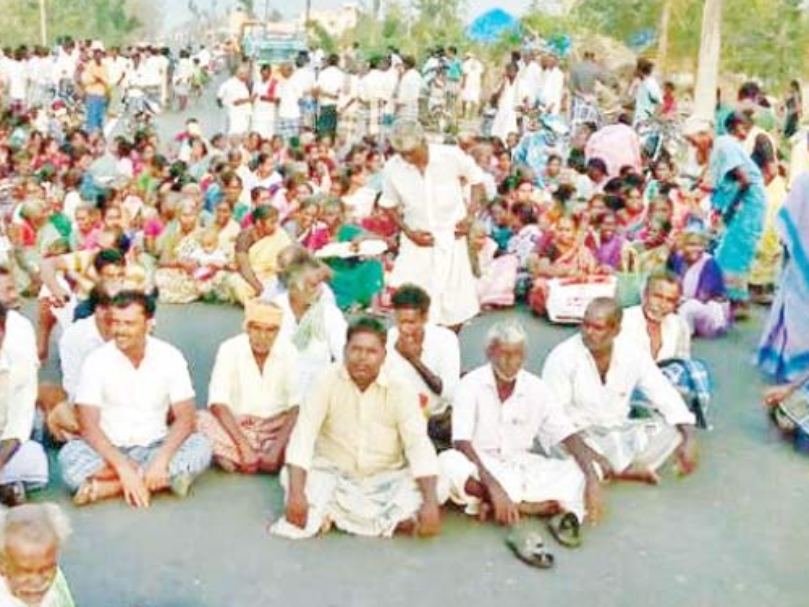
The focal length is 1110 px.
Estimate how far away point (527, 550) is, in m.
4.891
